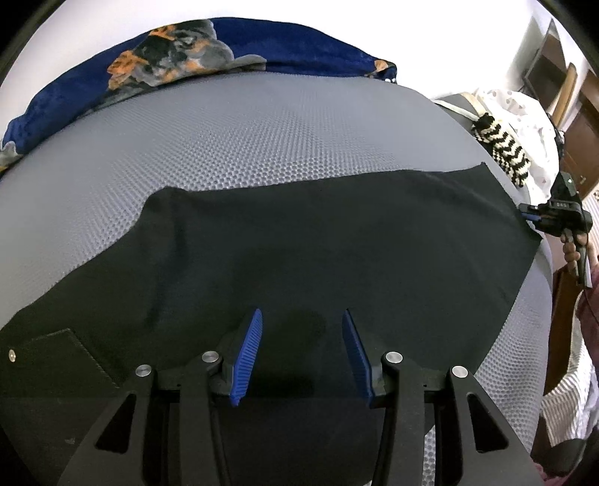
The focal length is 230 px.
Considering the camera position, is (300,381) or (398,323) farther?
(398,323)

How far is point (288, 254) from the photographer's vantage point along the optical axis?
0.17 meters

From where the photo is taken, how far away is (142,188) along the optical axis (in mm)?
169

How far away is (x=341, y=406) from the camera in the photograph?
0.11 meters

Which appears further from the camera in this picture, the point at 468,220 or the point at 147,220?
the point at 468,220

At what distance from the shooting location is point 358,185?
0.702 feet

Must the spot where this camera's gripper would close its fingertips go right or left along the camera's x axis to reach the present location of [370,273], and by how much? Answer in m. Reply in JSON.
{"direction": "right", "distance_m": 0.055}

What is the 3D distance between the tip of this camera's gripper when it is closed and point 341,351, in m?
0.04

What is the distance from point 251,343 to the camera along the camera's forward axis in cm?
9.6

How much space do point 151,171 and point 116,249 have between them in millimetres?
93

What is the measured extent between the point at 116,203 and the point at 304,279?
18.0 cm

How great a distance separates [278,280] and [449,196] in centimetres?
24.6

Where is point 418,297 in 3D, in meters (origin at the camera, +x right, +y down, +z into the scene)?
(0.098, 0.037, 0.170)

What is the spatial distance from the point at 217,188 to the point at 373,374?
17.7cm

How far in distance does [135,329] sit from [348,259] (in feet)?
0.53

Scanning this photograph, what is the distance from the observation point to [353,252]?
0.18 metres

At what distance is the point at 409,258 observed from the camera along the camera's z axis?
0.610 ft

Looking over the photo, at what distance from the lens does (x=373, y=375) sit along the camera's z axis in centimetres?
6.9

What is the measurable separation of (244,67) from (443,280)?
450 mm

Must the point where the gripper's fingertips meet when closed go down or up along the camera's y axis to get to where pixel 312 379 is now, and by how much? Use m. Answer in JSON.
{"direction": "down", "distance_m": 0.041}

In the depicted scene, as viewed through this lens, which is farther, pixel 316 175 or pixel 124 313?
pixel 316 175

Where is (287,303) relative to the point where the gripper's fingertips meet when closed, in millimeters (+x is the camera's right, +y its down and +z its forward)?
(-8, -2, 16)

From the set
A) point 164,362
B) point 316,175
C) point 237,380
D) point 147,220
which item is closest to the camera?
point 237,380

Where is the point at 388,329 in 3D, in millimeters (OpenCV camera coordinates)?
(65, 57, 152)

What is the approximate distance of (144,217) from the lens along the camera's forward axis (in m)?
0.15

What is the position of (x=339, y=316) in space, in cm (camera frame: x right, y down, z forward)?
(2.7, 4.3, 14.8)

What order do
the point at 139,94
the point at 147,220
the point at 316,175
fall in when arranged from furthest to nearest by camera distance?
the point at 139,94 > the point at 316,175 > the point at 147,220
